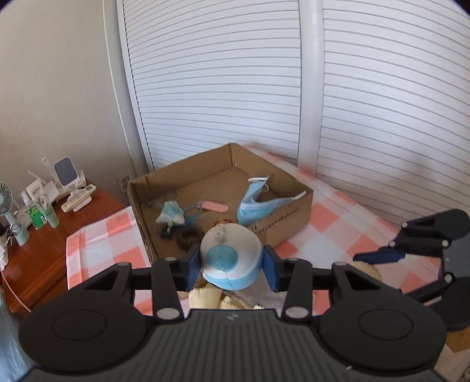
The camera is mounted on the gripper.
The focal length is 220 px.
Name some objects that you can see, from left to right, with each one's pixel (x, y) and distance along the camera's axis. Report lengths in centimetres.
1. clear plastic bottle: [44, 204]; 45.5 cm
2. brown hair scrunchie: [186, 236]; 33.8 cm
3. brown cardboard box: [221, 174]; 50.7 cm
4. blue face mask: [250, 211]; 33.0 cm
5. red checkered tablecloth: [339, 228]; 35.9 cm

